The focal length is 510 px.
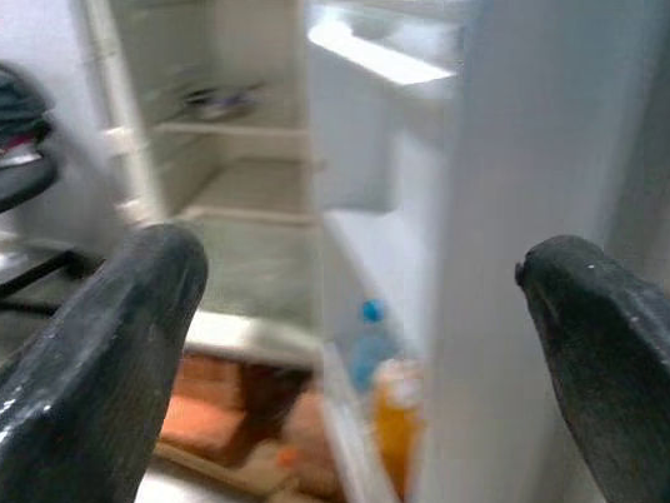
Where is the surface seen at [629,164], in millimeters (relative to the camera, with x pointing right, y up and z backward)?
(116, 34, -197)

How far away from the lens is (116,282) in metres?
0.07

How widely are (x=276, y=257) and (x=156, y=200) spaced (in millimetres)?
238

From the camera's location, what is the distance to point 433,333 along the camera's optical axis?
0.27m

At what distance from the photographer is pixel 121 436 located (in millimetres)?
66

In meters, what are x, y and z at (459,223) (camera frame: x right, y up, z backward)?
(0.057, 0.013, -0.231)

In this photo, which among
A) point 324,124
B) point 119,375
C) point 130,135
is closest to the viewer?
point 119,375

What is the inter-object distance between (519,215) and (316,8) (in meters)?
0.36

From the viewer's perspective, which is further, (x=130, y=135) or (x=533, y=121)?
(x=130, y=135)

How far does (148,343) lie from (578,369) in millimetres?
68

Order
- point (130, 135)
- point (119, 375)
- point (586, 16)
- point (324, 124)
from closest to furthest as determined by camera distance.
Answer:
point (119, 375) → point (586, 16) → point (324, 124) → point (130, 135)

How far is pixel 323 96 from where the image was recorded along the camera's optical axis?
1.747ft

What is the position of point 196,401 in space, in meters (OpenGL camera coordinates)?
(-0.294, -0.317, -1.065)

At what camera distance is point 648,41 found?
17.6 cm

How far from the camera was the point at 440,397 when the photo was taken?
28.6 cm

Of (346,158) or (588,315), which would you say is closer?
(588,315)

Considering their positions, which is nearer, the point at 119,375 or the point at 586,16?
the point at 119,375

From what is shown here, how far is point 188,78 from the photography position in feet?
3.06

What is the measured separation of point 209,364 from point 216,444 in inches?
5.98

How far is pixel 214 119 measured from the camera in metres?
0.85

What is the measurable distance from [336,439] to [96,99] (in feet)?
2.03

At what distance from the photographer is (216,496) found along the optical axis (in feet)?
3.13

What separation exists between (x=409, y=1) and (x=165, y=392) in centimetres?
31.1
